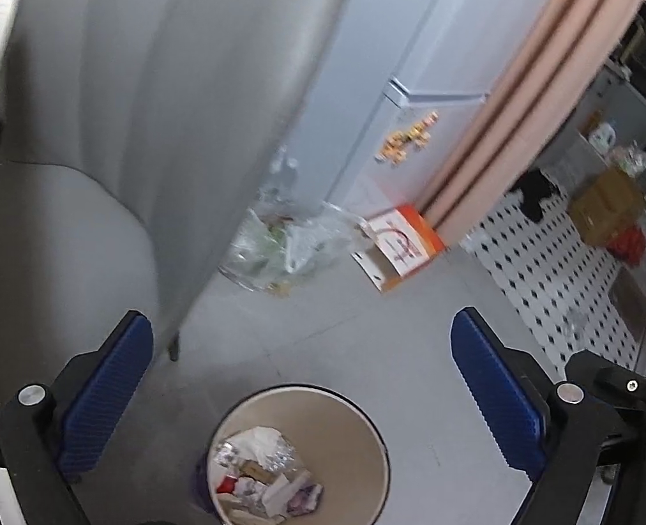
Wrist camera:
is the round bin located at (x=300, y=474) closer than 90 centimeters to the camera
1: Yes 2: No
1
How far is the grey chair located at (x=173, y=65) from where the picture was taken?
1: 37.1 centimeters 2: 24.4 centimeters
1
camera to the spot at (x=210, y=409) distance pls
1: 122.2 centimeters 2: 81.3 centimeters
2
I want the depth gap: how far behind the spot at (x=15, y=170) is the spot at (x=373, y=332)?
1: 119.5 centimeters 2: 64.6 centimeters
2
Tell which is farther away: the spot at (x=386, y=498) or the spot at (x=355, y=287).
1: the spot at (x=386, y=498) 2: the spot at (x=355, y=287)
2
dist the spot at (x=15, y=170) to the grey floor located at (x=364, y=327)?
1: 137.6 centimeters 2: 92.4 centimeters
2
